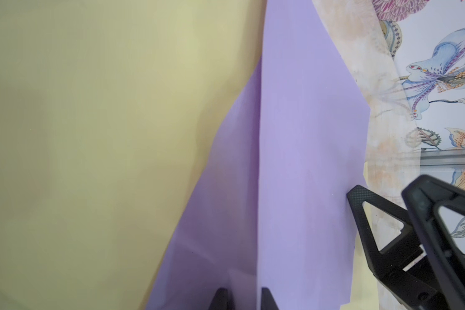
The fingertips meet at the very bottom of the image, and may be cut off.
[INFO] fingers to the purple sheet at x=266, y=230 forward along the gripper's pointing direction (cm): 3.0
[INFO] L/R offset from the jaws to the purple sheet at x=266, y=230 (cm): 1.2 to the right
